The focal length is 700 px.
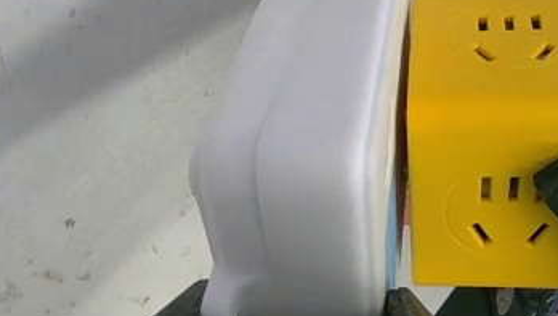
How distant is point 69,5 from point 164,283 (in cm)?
11.8

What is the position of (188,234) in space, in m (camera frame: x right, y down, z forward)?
(-0.039, 0.034, 0.306)

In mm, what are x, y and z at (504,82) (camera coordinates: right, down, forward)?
(50, -17, 152)

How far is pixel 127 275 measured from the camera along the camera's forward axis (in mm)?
285

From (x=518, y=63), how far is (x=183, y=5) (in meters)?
0.171

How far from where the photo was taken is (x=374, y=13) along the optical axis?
14.2 centimetres

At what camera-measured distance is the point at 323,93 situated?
0.408 ft

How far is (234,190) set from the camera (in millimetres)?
118

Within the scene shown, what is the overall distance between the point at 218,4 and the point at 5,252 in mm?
135

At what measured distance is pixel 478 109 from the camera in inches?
5.84

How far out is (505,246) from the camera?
0.164 m

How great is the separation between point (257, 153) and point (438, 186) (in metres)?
0.059

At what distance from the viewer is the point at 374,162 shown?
0.384ft

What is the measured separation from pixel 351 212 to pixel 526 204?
0.061 meters

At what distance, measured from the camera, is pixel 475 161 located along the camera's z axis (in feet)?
0.502

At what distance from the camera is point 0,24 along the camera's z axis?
0.241m

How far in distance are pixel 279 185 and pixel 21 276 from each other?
16.9cm

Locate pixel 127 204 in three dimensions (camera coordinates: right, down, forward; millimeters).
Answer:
(-60, 19, 282)
